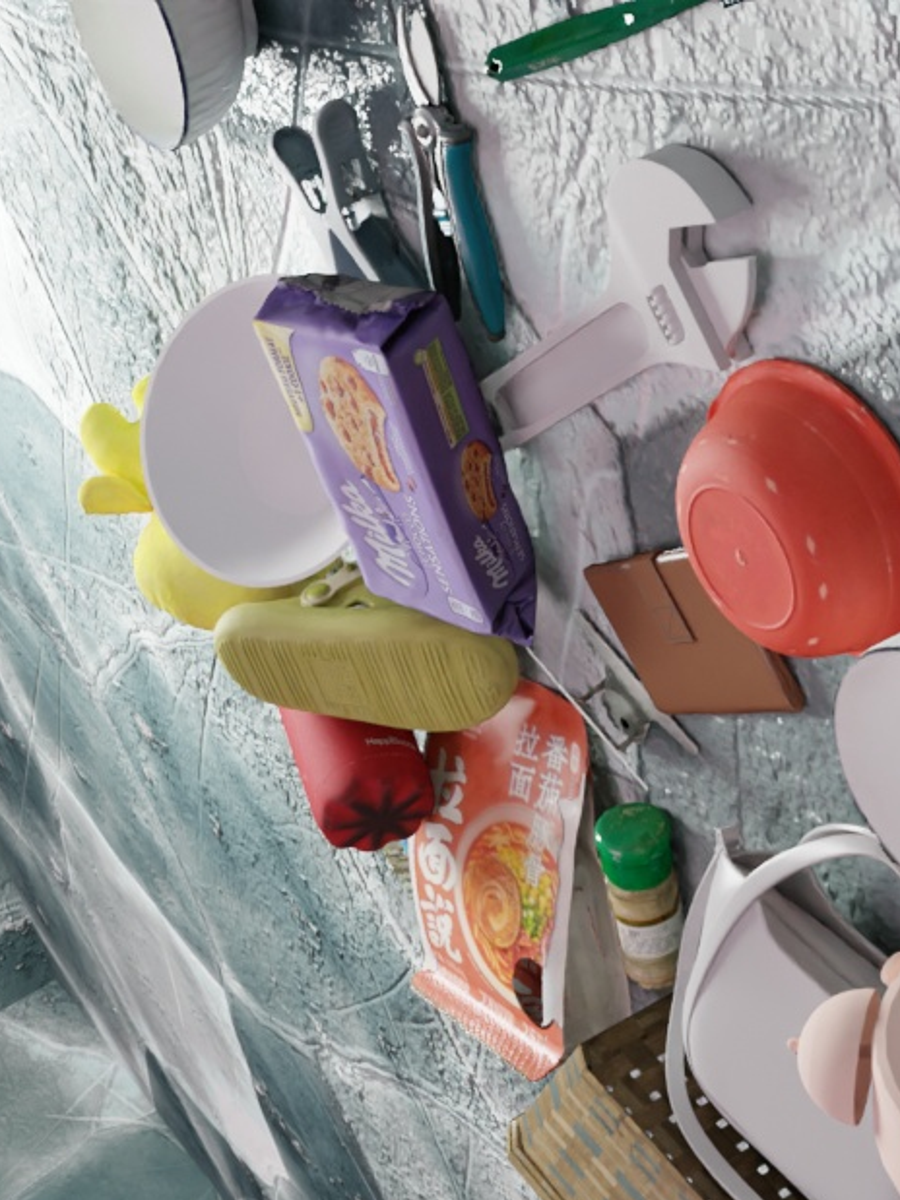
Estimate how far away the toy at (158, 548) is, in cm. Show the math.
Opposite edges: (85, 409), (280, 599)
True size ≈ 16.8 cm
Size in pixels = √((280 - 85)² + (599 - 409)²) = 272 px
Focal length ≈ 1780 px
Distance from the camera = focal length · true size / size in pixels = 1780 · 16.8 / 272 = 109.9 cm
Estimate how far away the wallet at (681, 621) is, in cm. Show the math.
Opposite edges: (584, 570), (803, 707)
True size ≈ 12.0 cm
Size in pixels = √((803 - 584)² + (707 - 570)²) = 258 px
Distance from the camera = focal length · true size / size in pixels = 1780 · 12.0 / 258 = 82.8 cm
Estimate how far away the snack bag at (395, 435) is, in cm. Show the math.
Opposite edges: (334, 275), (487, 635)
True size ≈ 19.4 cm
Size in pixels = √((487 - 334)² + (635 - 275)²) = 391 px
Distance from the camera = focal length · true size / size in pixels = 1780 · 19.4 / 391 = 88.3 cm
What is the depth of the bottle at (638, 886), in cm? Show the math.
Opposite edges: (630, 802), (651, 991)
True size ≈ 10.5 cm
Size in pixels = √((651 - 630)² + (991 - 802)²) = 190 px
Distance from the camera = focal length · true size / size in pixels = 1780 · 10.5 / 190 = 98.4 cm
